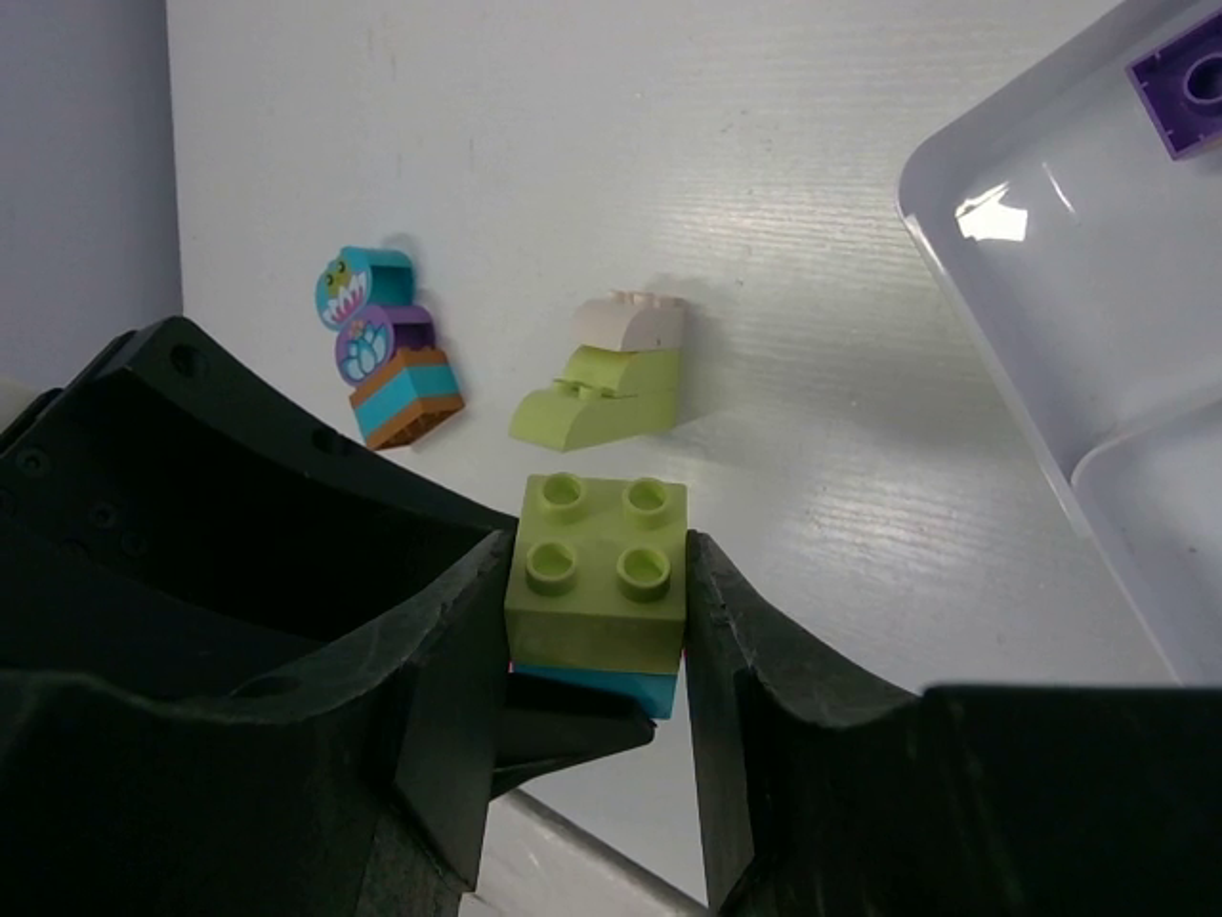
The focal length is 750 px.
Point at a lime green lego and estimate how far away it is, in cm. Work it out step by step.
Location: (596, 597)
Edges: (591, 669), (604, 481)
Size in pixels = sqrt((604 - 591)**2 + (669 - 481)**2) = 188 px
Actual size ~ 3.5 cm
Distance from the camera = focal length * actual size / size in pixels = 750 * 3.5 / 188 = 14.0 cm
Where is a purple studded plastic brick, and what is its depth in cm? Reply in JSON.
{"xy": [1177, 81], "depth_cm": 21.1}
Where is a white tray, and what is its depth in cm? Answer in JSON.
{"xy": [1051, 211], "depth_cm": 25.0}
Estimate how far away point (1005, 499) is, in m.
0.273
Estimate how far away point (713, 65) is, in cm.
31.9
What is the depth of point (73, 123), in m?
0.607
